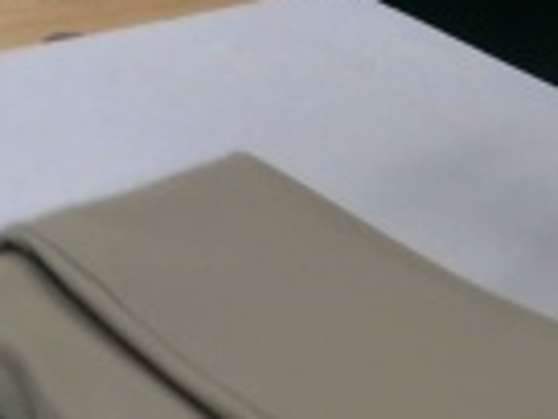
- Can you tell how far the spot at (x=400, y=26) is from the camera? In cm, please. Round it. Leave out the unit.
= 64
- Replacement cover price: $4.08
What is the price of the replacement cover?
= $4.08
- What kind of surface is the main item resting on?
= A plain white surface
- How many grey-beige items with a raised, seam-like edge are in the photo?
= There is one.
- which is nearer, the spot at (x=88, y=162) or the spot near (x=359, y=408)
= spot near (x=359, y=408)
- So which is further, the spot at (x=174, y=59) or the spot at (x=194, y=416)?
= spot at (x=174, y=59)
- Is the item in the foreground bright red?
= No, the item in the foreground is grey-beige.
